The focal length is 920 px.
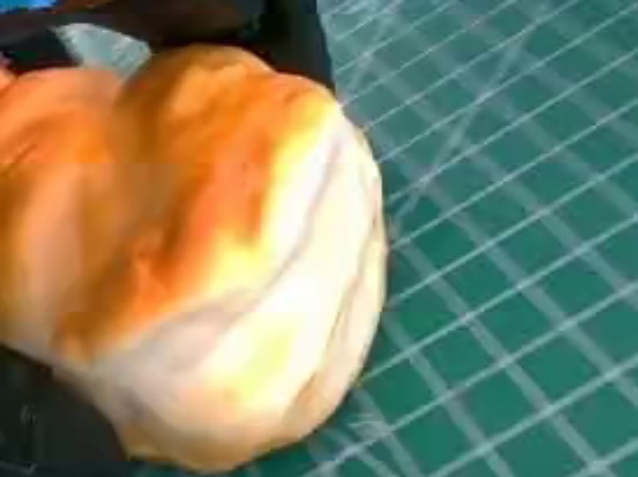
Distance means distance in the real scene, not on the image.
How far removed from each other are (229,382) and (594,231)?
64 mm

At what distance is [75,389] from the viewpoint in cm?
10.4

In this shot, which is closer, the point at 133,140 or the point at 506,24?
the point at 133,140

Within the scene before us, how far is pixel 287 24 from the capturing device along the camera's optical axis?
12.6 cm

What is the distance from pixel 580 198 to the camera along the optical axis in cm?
14.6

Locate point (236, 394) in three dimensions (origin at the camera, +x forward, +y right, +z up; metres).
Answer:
(0.104, -0.010, -0.018)

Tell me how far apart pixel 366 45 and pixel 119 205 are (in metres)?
0.09

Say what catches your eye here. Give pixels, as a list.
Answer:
- bread (150, 240)

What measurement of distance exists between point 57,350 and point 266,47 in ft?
0.17

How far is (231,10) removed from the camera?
11.3cm

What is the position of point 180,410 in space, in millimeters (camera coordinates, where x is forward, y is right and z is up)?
(104, -16, -20)

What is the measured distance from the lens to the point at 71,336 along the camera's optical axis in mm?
103

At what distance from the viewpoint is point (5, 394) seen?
0.10m

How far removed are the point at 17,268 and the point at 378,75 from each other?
0.312 ft

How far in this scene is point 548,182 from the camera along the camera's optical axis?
0.15m

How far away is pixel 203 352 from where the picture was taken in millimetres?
102
